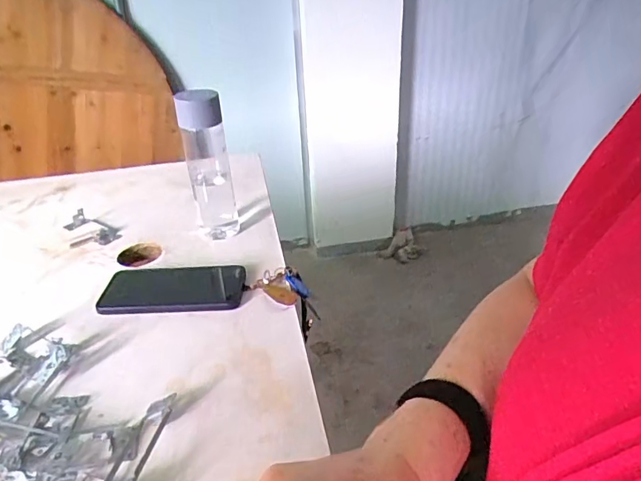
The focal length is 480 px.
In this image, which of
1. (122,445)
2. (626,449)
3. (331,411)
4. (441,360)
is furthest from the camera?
(331,411)

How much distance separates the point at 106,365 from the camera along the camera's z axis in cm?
48.7

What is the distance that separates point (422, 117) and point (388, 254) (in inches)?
20.83

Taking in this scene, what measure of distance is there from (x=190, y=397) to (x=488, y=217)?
5.630 feet

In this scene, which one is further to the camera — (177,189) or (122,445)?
(177,189)

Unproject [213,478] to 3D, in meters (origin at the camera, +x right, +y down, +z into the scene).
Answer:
(-0.083, 0.184, 0.373)

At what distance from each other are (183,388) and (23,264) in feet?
1.157

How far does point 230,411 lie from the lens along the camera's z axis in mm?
422

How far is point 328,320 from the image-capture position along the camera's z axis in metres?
1.578

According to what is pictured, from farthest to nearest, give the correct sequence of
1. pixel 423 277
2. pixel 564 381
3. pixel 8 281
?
pixel 423 277 → pixel 8 281 → pixel 564 381

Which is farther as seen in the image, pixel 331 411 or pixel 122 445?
pixel 331 411

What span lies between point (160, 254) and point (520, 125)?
160.3 cm

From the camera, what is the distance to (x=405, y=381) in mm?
1369

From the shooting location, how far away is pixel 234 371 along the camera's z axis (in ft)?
1.512

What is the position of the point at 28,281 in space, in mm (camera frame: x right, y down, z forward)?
(-385, 55, 637)

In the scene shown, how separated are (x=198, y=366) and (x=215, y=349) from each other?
0.023 m

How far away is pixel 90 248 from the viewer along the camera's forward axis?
0.677m

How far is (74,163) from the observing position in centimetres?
150.8

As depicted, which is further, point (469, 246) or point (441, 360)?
point (469, 246)

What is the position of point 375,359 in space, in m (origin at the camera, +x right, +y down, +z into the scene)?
(0.161, 0.349, 1.415)

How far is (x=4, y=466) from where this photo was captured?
373 mm

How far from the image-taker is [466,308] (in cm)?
165.2

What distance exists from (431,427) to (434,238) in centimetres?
159.9
